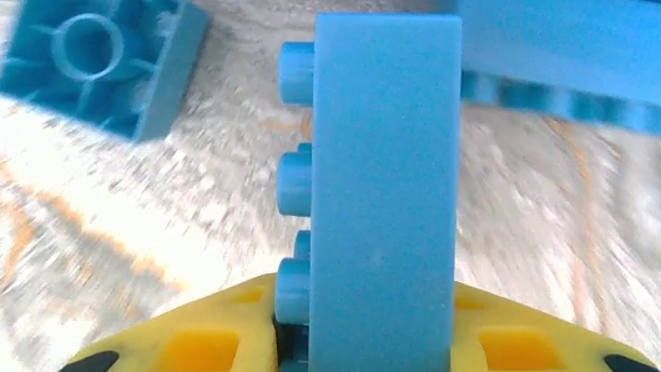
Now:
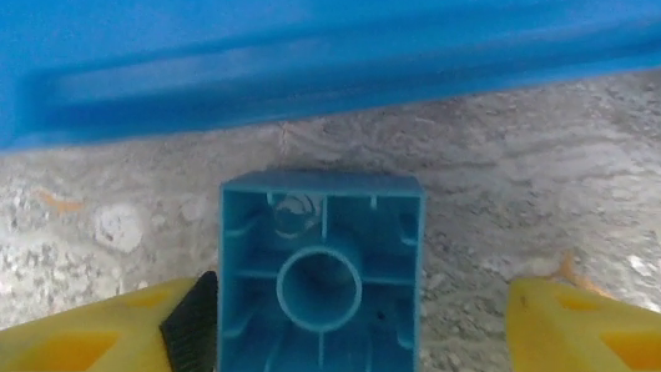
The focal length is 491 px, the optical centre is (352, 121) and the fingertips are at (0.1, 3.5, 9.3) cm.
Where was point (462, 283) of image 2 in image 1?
[225, 112]
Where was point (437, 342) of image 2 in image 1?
[192, 150]
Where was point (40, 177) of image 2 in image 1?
out of view
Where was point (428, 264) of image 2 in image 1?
[203, 89]
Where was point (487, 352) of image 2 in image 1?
[227, 170]
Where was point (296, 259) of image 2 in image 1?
[79, 18]
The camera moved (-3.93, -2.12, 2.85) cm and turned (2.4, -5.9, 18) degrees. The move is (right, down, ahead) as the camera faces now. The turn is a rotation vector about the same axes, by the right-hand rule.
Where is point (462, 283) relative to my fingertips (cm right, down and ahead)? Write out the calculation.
In image 1: (225, 112)
Lens distortion: small
Corrected for the turn = (225, 112) rotated by (-2.4, 5.9, -18) degrees = (283, 163)
Shift in x = 283 − 462 = -179 px
Pixels from centre = 283 − 352 = -69 px
Depth = (focal length × move right − pixels from centre × move ahead) ÷ shift = (491 × (-3.93) − (-69) × 2.85) ÷ (-179) = (-1929.63 − (-196.65)) ÷ (-179) = -1732.98 ÷ (-179) = 9.7 cm
Right of the camera = (x − centre x) × depth ÷ focal length = (462 − 352) × 9.7 ÷ 491 = 2.2 cm
Down from the camera = (y − centre y) × depth ÷ focal length = (283 − 121) × 9.7 ÷ 491 = 3.2 cm
Offset = (right, down, depth) − fingertips = (2.2, 3.2, 9.7) − (0.1, 3.5, 9.3) = (2.1, -0.3, 0.4) cm
Between the fingers? maybe
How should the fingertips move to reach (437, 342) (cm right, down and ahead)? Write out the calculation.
In image 1: (192, 150)
Lens distortion: small
Corrected for the turn = (192, 150) rotated by (-2.4, 5.9, -18) degrees = (264, 209)
Shift in x = 264 − 437 = -173 px
Pixels from centre = 264 − 352 = -88 px
Depth = (focal length × move right − pixels from centre × move ahead) ÷ shift = (491 × (-3.93) − (-88) × 2.85) ÷ (-173) = (-1929.63 − (-250.8)) ÷ (-173) = -1678.83 ÷ (-173) = 9.7 cm
Right of the camera = (x − centre x) × depth ÷ focal length = (437 − 352) × 9.7 ÷ 491 = 1.7 cm
Down from the camera = (y − centre y) × depth ÷ focal length = (342 − 121) × 9.7 ÷ 491 = 4.4 cm
Offset = (right, down, depth) − fingertips = (1.7, 4.4, 9.7) − (0.1, 3.5, 9.3) = (1.6, 0.9, 0.4) cm
Between the fingers? maybe
